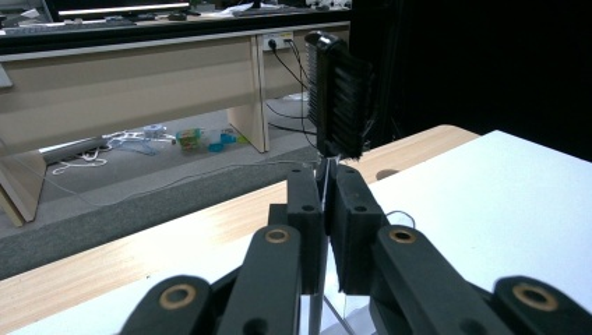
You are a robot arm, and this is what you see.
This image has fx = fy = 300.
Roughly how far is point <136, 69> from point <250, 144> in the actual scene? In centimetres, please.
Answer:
83.1 centimetres
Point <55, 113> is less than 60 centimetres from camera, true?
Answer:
no
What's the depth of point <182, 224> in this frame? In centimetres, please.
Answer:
38.4 centimetres
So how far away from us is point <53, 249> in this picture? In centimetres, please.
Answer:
122.5 centimetres
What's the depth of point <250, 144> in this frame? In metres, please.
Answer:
1.983 metres
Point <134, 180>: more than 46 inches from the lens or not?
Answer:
yes
